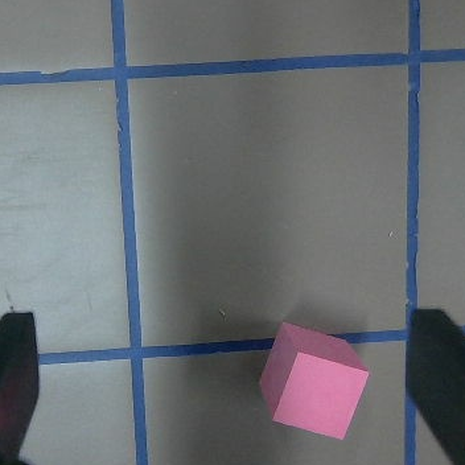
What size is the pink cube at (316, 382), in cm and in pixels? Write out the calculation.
True span ≈ 7.9 cm
Opposite edges: (265, 365), (359, 397)
Apparent span = √((359 − 265)² + (397 − 365)²) = 99 px
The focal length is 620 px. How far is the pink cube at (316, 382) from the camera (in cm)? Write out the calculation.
Distance = focal length × true span / apparent span = 620 × 7.9 / 99 = 49.5 cm
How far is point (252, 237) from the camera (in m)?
0.520
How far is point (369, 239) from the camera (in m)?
0.524
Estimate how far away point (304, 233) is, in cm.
52.1
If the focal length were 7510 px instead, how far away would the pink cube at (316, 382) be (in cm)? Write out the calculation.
Distance = focal length × true span / apparent span = 7510 × 7.9 / 99 = 599.3 cm
